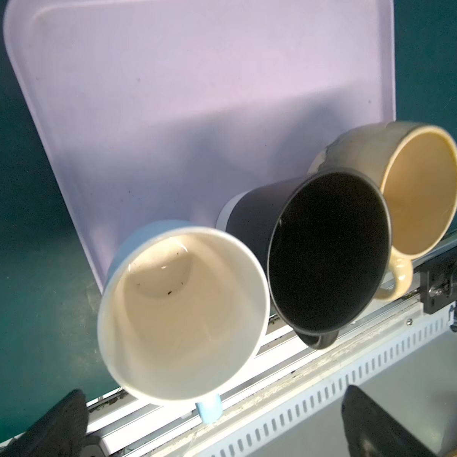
> Is the light blue cup at (165, 286) leftward or rightward of the gripper?
Confirmed: left.
> How far should I advance the hand so its fingertips are level with the light blue cup at (165, 286)?
Estimated 11.5 cm.
